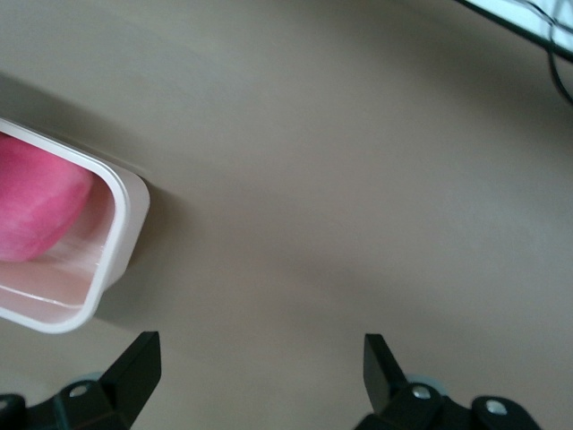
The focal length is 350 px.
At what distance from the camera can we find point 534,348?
58.6 cm

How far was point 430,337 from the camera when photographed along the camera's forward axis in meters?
0.586

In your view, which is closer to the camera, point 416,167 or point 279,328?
point 416,167

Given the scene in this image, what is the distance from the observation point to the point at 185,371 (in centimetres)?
60.2

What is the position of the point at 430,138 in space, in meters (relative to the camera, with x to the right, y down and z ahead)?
(0.221, -0.122, 0.540)

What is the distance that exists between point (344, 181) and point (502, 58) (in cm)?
30.2

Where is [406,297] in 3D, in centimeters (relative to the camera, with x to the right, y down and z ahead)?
(19.5, 13.6, 57.7)

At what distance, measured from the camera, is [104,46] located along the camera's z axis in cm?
52.7

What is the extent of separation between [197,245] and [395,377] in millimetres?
488

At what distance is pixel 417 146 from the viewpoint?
54.2cm

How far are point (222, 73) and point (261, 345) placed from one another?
44.8 centimetres

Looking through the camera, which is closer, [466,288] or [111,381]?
[111,381]

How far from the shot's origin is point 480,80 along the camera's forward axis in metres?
0.526

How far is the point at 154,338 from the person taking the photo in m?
0.149

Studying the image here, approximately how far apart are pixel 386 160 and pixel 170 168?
342mm

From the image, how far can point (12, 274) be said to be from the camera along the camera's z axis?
20.27 inches

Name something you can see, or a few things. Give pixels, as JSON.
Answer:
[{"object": "box", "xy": [108, 242]}]
